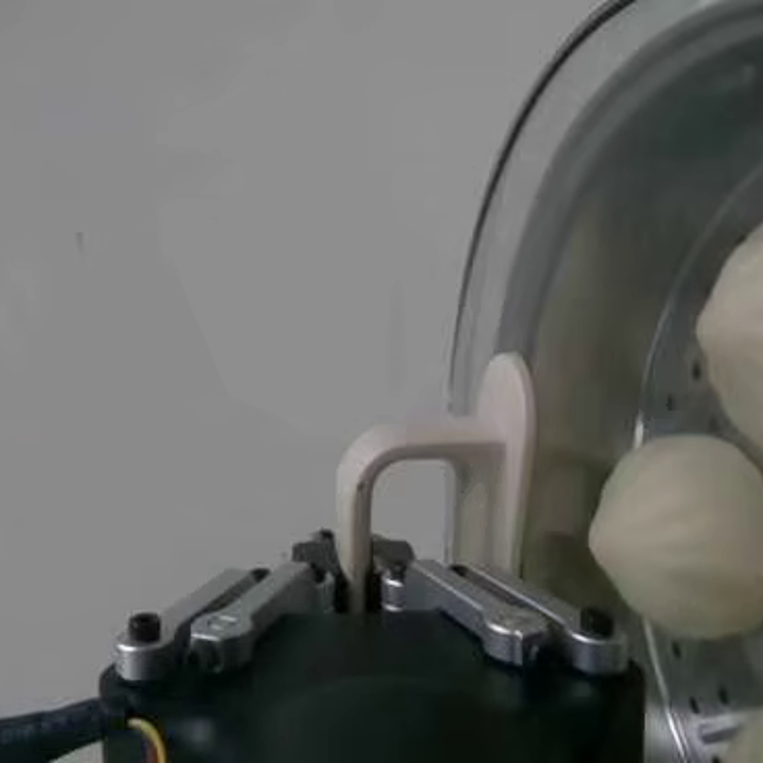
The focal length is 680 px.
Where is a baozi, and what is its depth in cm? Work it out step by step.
Pixel: (687, 523)
Endpoints: (685, 436), (685, 635)
Apparent size = 635 − 436 = 199 px
Physical size ≈ 7.3 cm
Depth = focal length × physical size / apparent size = 680 × 7.3 / 199 = 24.9 cm
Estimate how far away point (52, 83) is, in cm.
45.6
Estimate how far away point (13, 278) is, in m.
0.477
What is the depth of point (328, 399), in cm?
48.6
